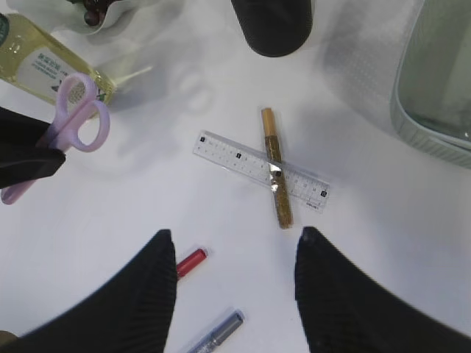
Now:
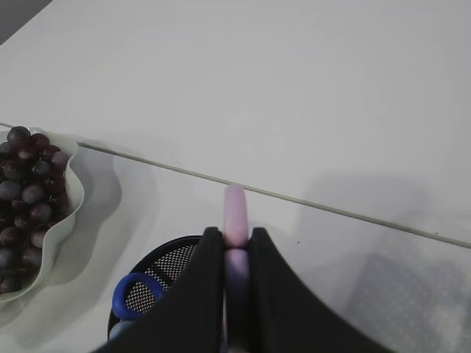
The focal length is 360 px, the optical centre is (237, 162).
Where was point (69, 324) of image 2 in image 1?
[167, 28]
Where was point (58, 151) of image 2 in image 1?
out of view
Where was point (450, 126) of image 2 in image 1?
out of view
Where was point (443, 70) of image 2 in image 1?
out of view
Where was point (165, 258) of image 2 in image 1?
out of view
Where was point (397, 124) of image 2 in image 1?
out of view
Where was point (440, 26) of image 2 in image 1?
out of view
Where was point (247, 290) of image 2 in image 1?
on the gripper
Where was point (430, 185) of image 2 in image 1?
out of view
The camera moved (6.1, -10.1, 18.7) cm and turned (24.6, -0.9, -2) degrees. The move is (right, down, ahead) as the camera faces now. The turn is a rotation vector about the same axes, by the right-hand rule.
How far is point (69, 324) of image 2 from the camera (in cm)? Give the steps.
In image 1: (167, 28)
Lens distortion: small
Without the rotation = (167, 28) rotated by (-24.6, 0.9, 2) degrees = (179, 186)
Disparity in y = 186 - 324 = -138 px
Pixels from centre = 186 - 162 = 24 px
Depth = (focal length * move down - pixels from centre * move ahead) / disparity = (360 * (-10.1) - 24 * 18.7) / (-138) = (-3636 - 448.8) / (-138) = -4084.8 / (-138) = 29.6 cm
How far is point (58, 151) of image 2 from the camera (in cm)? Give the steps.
In image 1: out of view, so can't triangulate
Depth by eye: about 36.2 cm
